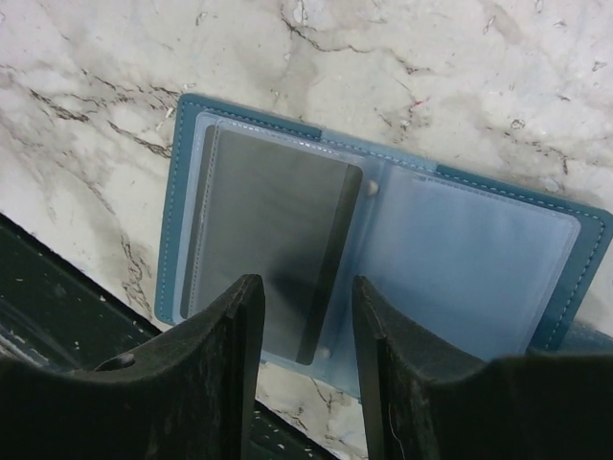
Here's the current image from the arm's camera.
<question>Looking at this frame, how far are the fingertips from the card holder at [306, 206]? Use a full sentence.</question>
<answer>The gap from the gripper tips to the card holder at [306, 206] is around 30 mm.</answer>
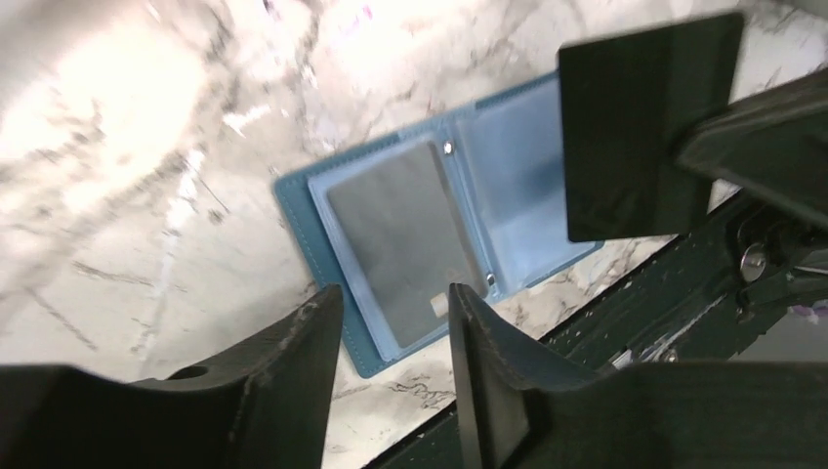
<question>Looking at this frame, how far are the fingertips from the grey card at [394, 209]? Use a full sentence.</question>
<answer>The gap from the gripper tips to the grey card is around 54 mm.</answer>
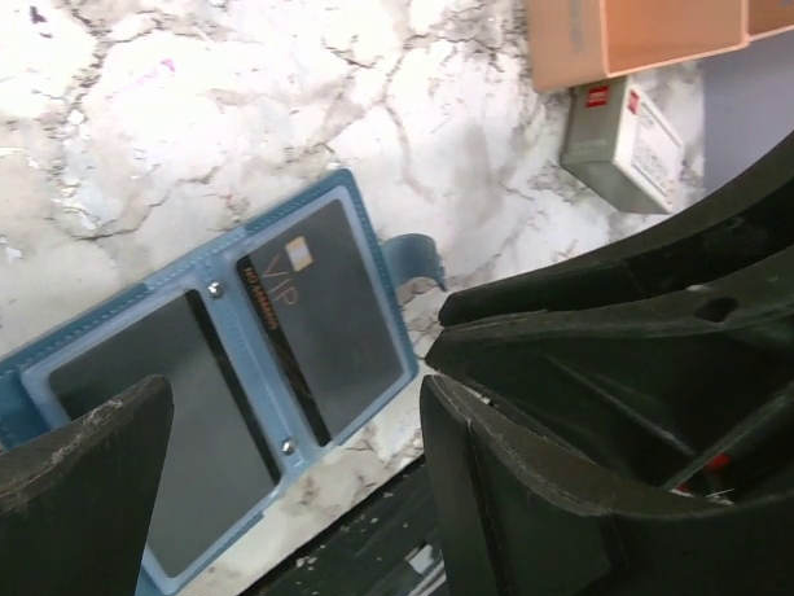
<question>Looking at this frame, how far are the fingertips from the black card at [317, 303]? Use a full sentence.</question>
<answer>The gap from the gripper tips to the black card at [317, 303] is around 73 mm.</answer>
